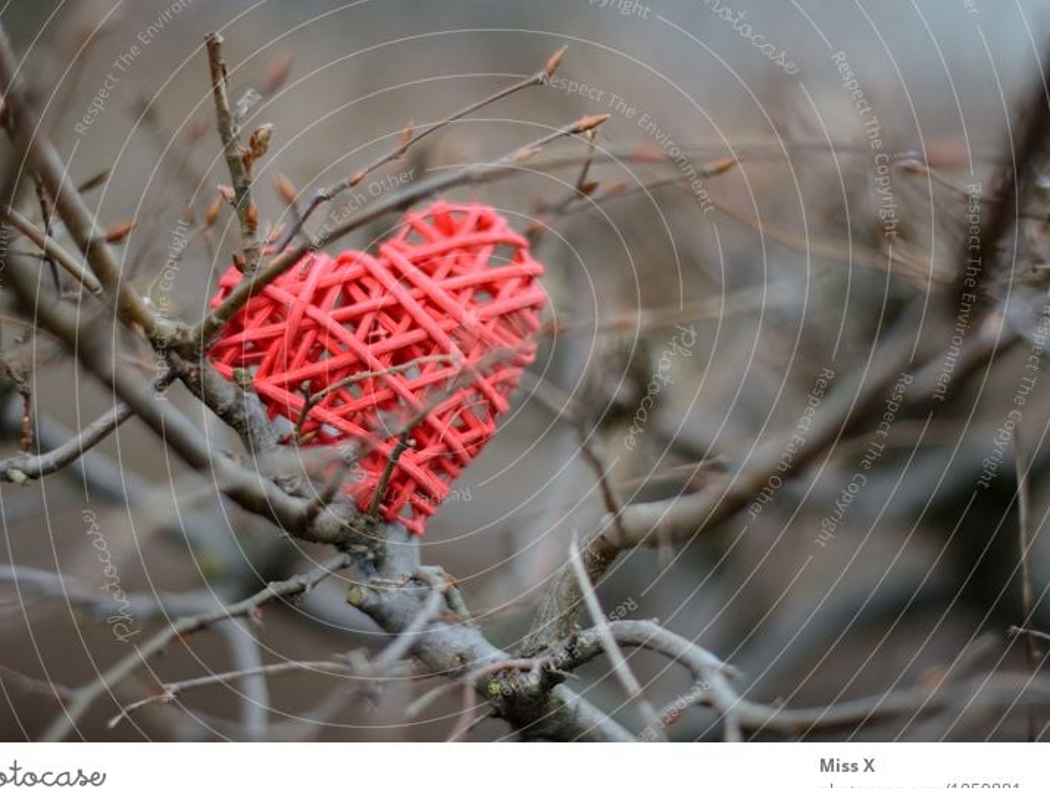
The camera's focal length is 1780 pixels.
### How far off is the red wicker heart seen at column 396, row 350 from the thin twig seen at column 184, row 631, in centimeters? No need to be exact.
The straight-line distance between the thin twig seen at column 184, row 631 and the red wicker heart seen at column 396, row 350 is 11 cm.

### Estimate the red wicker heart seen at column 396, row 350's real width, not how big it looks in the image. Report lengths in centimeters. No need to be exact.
The physical width of the red wicker heart seen at column 396, row 350 comes out to 8 cm.

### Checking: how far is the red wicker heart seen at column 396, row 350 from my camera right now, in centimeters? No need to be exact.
The red wicker heart seen at column 396, row 350 lies at roughly 45 cm from the camera.

